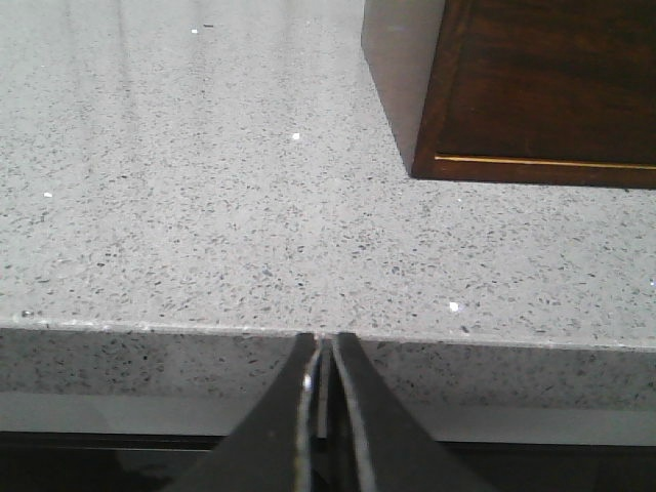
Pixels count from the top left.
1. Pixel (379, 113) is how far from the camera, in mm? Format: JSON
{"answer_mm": 365}
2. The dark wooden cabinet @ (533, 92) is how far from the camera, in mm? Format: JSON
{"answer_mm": 260}
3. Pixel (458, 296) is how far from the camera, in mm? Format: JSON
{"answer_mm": 210}
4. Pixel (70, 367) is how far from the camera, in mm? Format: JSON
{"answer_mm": 192}
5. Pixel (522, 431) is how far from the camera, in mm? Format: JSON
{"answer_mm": 216}
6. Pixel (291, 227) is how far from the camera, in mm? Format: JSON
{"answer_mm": 241}
